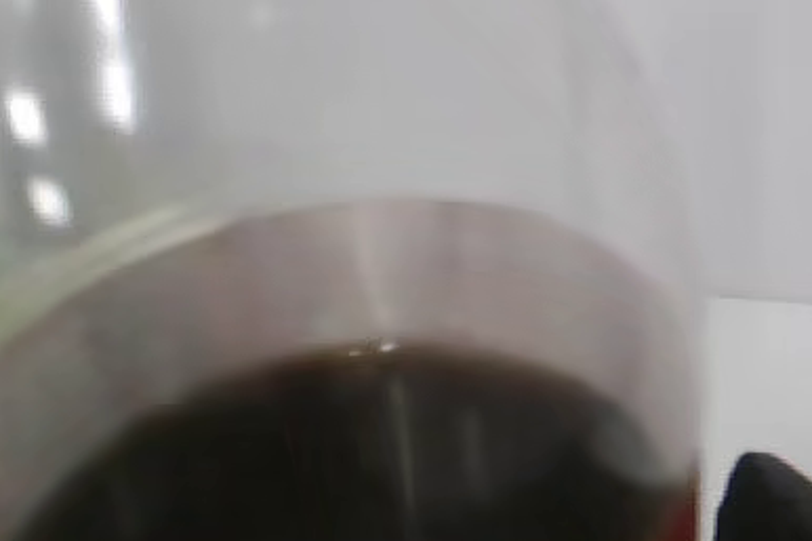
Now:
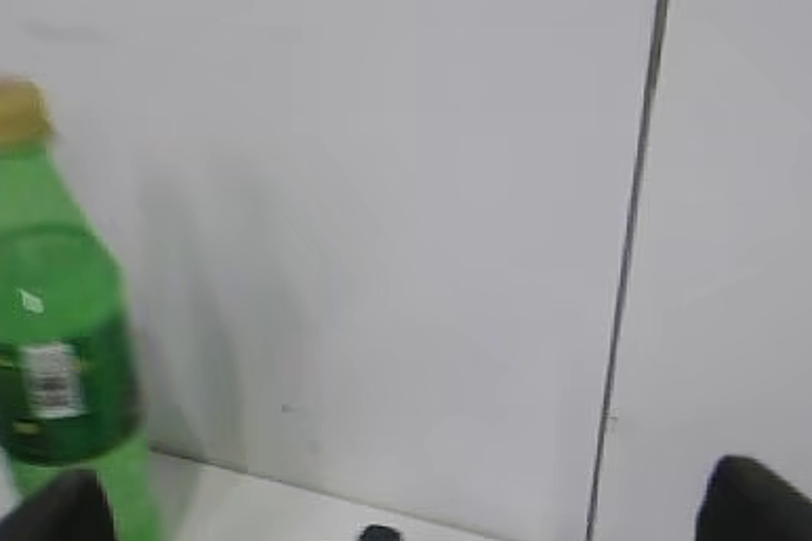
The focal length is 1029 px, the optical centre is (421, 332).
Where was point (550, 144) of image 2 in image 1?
out of view
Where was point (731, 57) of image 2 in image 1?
out of view
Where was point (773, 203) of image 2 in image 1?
out of view
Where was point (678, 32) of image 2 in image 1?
out of view
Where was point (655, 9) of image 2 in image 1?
out of view
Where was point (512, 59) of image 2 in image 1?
out of view
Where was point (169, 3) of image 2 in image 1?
out of view
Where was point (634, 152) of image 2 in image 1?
out of view
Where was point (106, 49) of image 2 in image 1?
out of view
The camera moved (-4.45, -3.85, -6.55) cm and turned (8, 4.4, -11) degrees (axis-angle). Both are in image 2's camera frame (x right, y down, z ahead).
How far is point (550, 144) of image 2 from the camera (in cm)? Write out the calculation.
Same point in image 1: out of view, so can't triangulate
Depth ~ 39.9 cm
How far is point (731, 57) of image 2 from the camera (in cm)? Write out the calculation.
Same point in image 1: out of view, so can't triangulate
Depth ~ 36.2 cm
